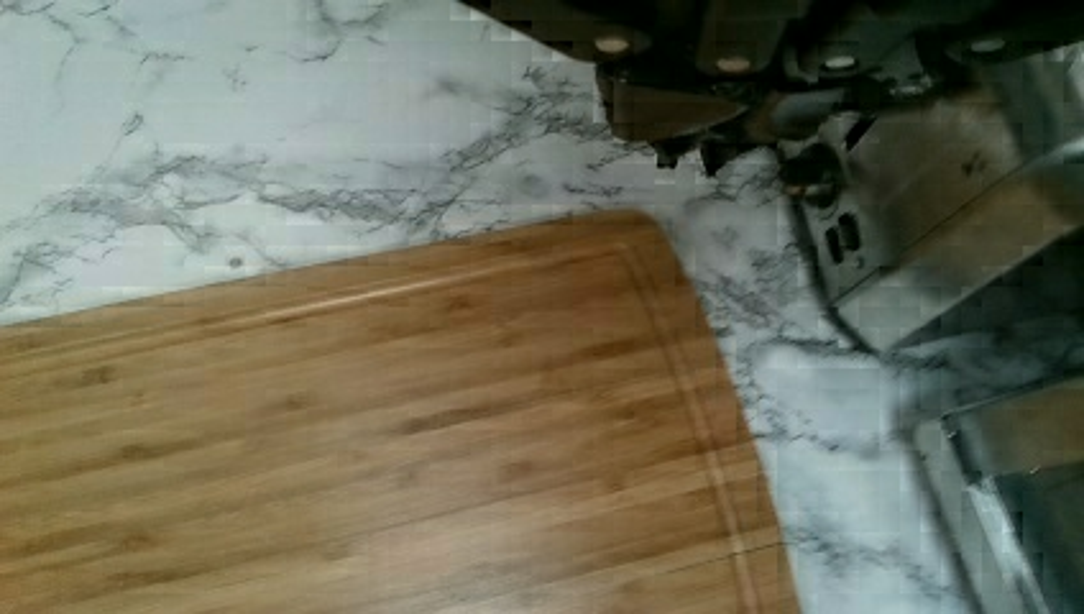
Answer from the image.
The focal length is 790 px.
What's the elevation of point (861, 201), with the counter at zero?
7.9 centimeters
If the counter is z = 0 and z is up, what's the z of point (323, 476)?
1.9 centimeters
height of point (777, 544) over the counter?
1.6 centimeters
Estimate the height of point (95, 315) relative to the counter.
1.7 centimeters
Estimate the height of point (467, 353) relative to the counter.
1.8 centimeters
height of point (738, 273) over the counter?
0.0 centimeters
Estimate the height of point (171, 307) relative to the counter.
1.8 centimeters
